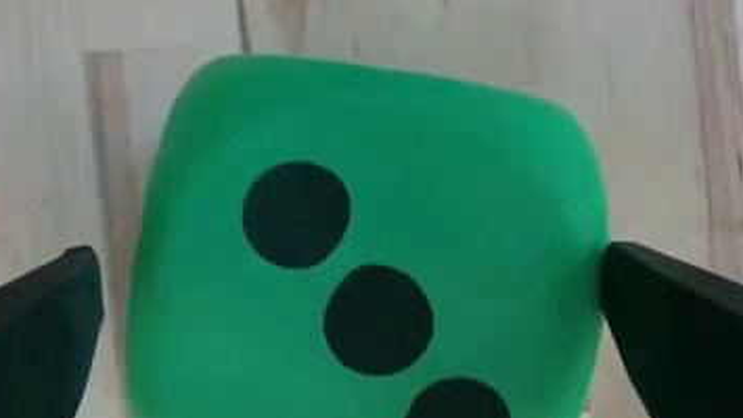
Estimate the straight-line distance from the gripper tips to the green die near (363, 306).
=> 3 millimeters
